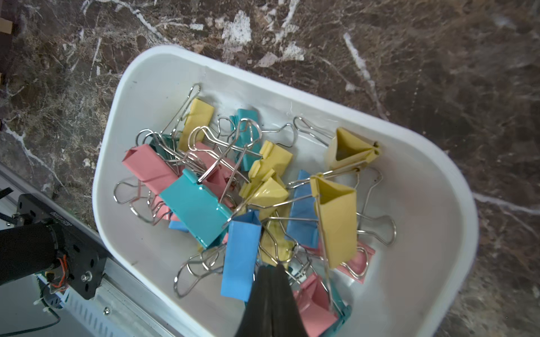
**Question:** Which edge of the binder clips, right or left as the camera sees it, should a person grab to hold it at the end nearest the gripper?
**Answer:** right

**Question:** To tow the storage box at (151, 76) closer to the centre of the photo, which side of it should the rope be tied to, left or right?
**Answer:** right

**Question:** Is a rightward sweep from the image centre the one that risks meeting the storage box at (151, 76)?
**Answer:** no

